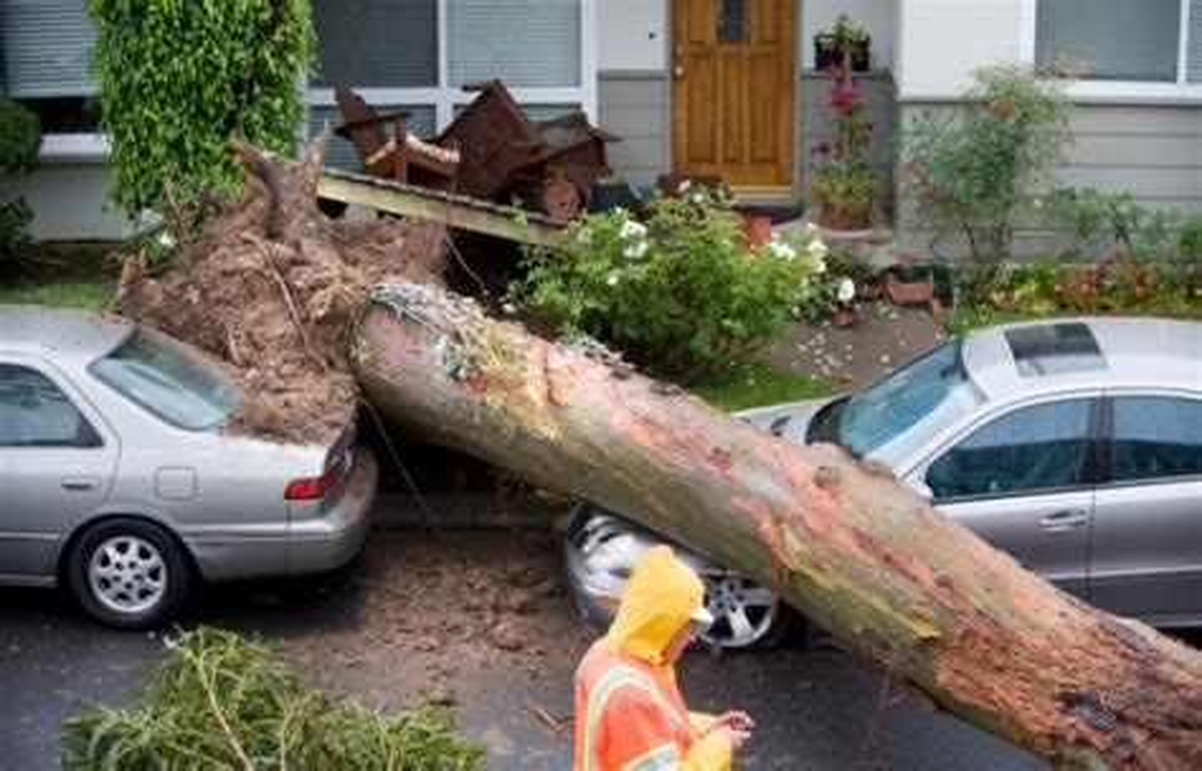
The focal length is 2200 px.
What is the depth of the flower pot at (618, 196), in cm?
1525.8
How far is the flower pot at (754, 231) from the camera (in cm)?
1524.2
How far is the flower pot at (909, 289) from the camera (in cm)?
1565.6
